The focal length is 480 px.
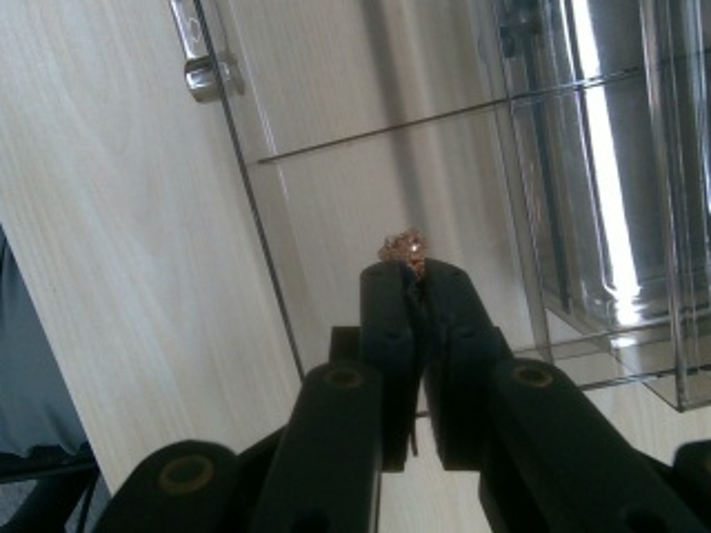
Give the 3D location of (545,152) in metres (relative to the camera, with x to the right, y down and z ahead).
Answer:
(0.080, -0.048, 0.201)

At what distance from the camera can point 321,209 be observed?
0.686 feet

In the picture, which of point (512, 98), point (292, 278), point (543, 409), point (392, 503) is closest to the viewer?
point (543, 409)

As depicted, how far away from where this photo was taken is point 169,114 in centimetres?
20.0

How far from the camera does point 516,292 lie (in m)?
0.216

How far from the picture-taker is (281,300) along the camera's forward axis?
0.720 ft

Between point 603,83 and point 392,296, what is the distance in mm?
160

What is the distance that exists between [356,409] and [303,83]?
16.3 cm

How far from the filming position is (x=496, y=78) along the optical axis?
0.637 feet

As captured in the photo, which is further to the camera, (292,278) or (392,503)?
(392,503)

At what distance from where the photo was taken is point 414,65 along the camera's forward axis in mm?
193

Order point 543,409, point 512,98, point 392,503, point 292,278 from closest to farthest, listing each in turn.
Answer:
1. point 543,409
2. point 512,98
3. point 292,278
4. point 392,503

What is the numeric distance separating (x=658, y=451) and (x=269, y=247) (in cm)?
21.5

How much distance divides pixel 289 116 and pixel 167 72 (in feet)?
0.170

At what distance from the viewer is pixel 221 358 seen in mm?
227

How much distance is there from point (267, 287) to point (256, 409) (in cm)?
6.2

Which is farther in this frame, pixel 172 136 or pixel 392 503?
pixel 392 503

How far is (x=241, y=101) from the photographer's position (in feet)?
0.651

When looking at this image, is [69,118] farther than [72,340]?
No

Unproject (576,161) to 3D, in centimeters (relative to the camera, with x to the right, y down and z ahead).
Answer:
(9.3, -4.5, 20.1)

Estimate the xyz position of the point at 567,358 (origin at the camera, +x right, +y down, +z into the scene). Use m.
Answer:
(0.099, 0.043, 0.222)

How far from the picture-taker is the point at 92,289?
220mm
